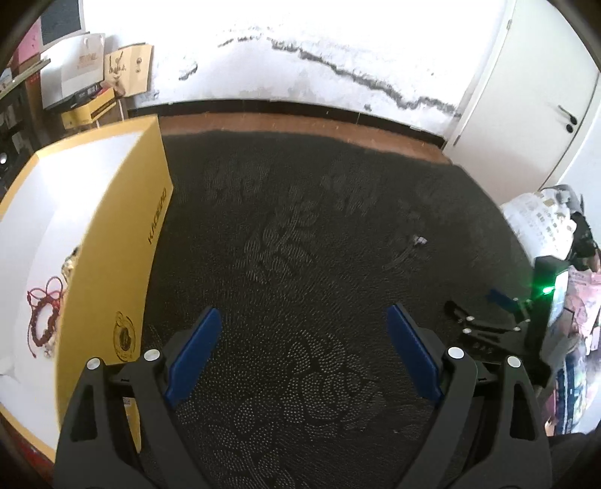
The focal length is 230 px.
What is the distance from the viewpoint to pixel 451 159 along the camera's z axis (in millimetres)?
1496

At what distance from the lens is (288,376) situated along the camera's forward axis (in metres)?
0.171

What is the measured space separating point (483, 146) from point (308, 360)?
1.810 metres

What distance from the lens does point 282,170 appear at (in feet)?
1.048

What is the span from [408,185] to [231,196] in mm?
287

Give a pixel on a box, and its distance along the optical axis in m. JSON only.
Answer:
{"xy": [112, 263], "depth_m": 0.124}

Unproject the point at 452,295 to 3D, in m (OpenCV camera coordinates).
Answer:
(0.192, 0.065, 0.244)

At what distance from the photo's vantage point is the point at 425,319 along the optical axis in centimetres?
22.0

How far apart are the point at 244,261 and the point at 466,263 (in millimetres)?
311

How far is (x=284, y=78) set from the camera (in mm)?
1179

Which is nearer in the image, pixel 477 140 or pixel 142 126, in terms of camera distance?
pixel 142 126

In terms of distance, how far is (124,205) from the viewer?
5.55 inches

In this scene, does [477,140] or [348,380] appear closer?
[348,380]

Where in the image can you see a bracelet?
(43,312)

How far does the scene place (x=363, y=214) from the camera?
0.970 ft

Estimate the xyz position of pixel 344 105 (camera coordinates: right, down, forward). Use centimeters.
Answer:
(29.4, -94.5, 136.0)

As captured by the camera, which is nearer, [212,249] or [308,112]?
[212,249]

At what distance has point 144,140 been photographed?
162mm

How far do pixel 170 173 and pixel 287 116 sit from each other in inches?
53.02
